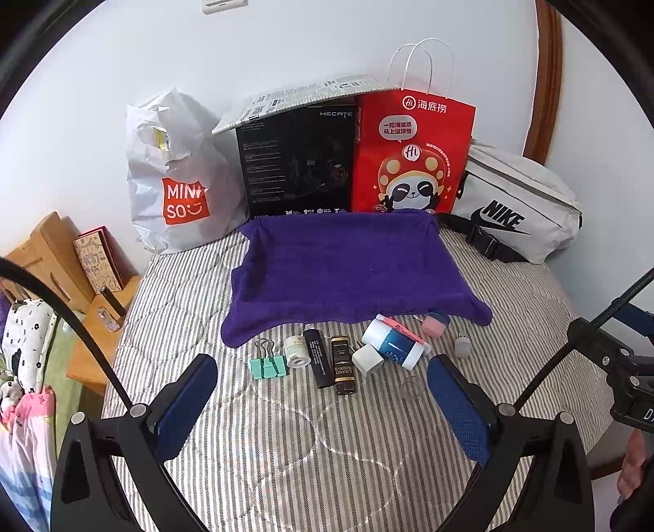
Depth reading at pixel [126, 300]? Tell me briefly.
590 millimeters, roughly.

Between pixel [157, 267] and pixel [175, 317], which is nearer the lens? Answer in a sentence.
It looks like pixel [175, 317] is nearer.

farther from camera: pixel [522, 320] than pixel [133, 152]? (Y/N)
Y

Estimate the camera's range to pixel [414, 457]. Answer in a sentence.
Its depth is about 217 millimeters.

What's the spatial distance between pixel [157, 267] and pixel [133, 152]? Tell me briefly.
Just about 240 millimeters.

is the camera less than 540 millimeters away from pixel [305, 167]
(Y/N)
Y

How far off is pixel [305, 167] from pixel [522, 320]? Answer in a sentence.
It comes to 478 millimeters.

